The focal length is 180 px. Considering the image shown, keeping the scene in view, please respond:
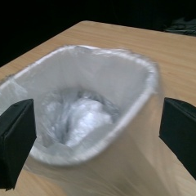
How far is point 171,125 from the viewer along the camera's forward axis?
9.1 centimetres

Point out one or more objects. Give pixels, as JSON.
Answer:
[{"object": "bin", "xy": [138, 101]}]

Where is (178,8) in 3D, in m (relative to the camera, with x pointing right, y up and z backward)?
(0.884, 0.990, -2.032)

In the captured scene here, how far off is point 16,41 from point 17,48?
0.052 meters

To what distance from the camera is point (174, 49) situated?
46.6 centimetres

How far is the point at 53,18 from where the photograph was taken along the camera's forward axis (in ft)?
4.494

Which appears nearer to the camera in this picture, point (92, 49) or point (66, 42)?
point (92, 49)

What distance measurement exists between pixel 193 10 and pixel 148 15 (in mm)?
757

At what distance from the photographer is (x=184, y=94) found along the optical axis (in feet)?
1.139

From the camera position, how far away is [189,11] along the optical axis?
6.537ft

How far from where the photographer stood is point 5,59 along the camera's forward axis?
114.9 centimetres

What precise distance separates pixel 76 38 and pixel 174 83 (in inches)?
13.99

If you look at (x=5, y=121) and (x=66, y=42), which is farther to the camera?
(x=66, y=42)

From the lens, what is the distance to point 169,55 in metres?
0.446

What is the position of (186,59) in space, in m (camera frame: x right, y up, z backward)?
(0.204, 0.090, -0.428)

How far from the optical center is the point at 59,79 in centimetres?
21.2

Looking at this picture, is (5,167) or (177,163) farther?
(177,163)

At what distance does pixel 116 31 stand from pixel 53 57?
1.440ft
